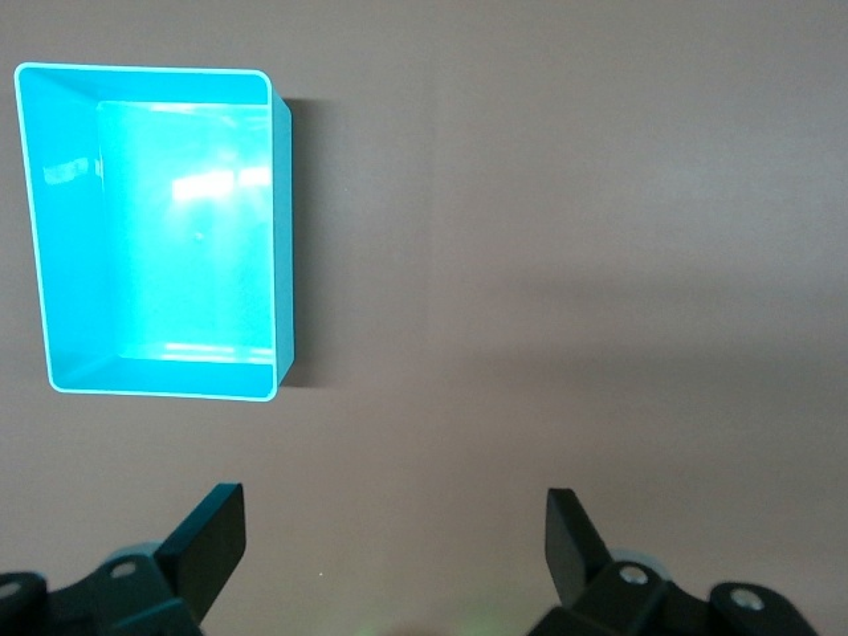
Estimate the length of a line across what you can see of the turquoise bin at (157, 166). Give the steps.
Real span ≈ 32.5 cm
Opposite edges: (152, 67), (156, 395)
Apparent span = √((156 − 152)² + (395 − 67)²) = 328 px
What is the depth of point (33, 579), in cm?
10.9
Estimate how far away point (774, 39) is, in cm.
54.7
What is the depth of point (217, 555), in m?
0.134
